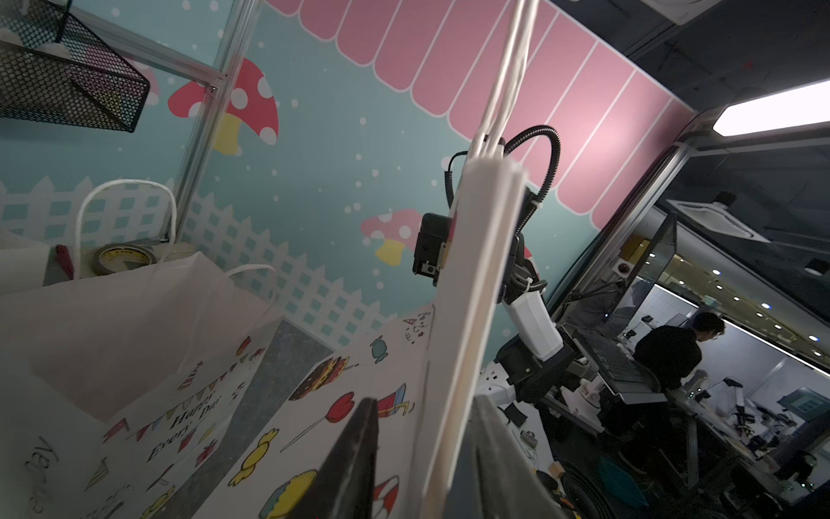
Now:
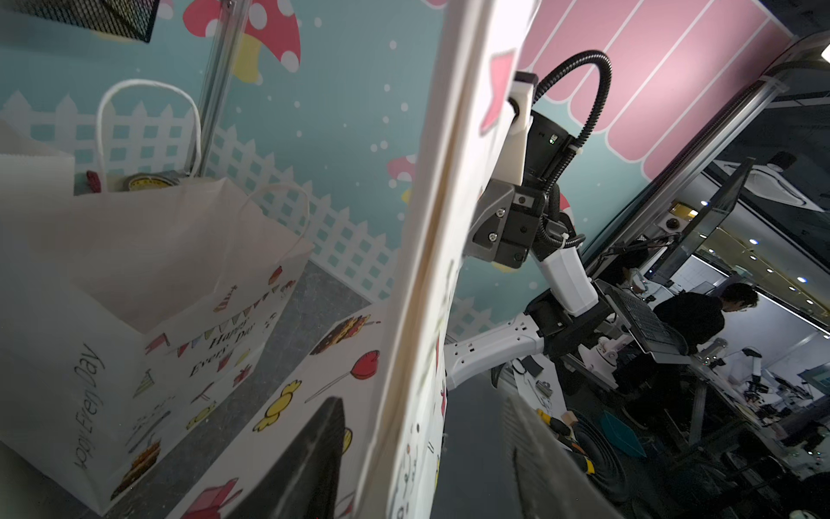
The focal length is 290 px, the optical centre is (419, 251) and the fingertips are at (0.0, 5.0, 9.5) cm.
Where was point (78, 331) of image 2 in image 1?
[34, 422]
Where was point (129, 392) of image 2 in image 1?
[82, 484]
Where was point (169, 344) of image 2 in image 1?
[129, 429]
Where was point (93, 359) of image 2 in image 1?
[46, 452]
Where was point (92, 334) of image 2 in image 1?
[49, 425]
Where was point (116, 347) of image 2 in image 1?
[72, 437]
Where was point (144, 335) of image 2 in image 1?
[104, 423]
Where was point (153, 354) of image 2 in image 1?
[111, 441]
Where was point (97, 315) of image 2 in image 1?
[57, 407]
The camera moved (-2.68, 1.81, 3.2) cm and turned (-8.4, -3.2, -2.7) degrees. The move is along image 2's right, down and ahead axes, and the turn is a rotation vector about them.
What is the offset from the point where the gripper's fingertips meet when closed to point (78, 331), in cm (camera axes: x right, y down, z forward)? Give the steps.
Match in image 1: (34, 422)
Lens distortion: small, but non-square pixels can throw off triangulation
Estimated depth ≈ 20.5 cm
Right of the camera ≈ -24.2 cm
Down from the camera ≈ 5.3 cm
From the fingertips = (right, down, depth) - fingertips = (-24.2, 5.3, 20.5) - (0.0, 5.0, 9.5) = (-24.2, 0.3, 11.0) cm
Between the fingers? no
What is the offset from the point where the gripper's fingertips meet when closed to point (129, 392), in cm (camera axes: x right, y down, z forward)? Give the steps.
Match in image 1: (82, 484)
Lens distortion: small
With the camera's turn undone = (82, 484) rotated by (8.4, 3.2, 2.7) degrees = (137, 398)
Disparity in x = 137 - 129 = 8 px, too small to triangulate
Estimated depth ≈ 22.4 cm
Right of the camera ≈ -22.5 cm
Down from the camera ≈ 10.2 cm
From the fingertips = (right, down, depth) - fingertips = (-22.5, 10.2, 22.4) - (0.0, 5.0, 9.5) = (-22.5, 5.2, 12.9) cm
Between the fingers? no
